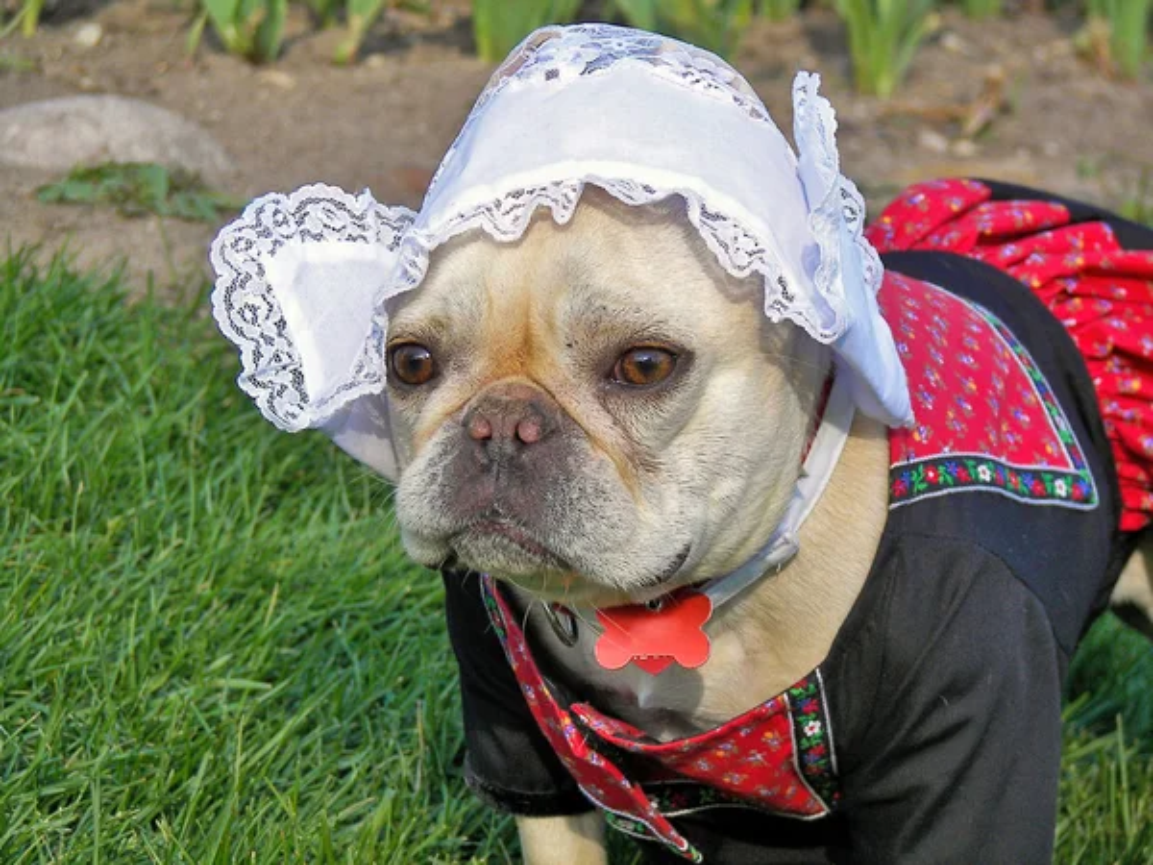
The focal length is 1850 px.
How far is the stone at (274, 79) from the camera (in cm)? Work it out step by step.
Opposite edges: (257, 72), (295, 85)
True span: about 10.8 cm
Apparent span = sqrt((295 - 257)^2 + (85 - 72)^2) = 40 px
Distance from the camera = focal length * true span / apparent span = 1850 * 10.8 / 40 = 499.5 cm
